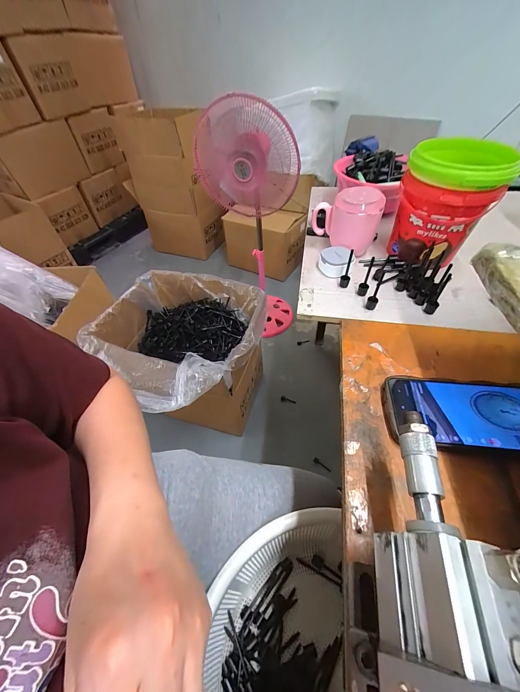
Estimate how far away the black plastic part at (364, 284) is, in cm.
39.7
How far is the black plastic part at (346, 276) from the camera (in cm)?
41.2
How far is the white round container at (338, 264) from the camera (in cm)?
44.7
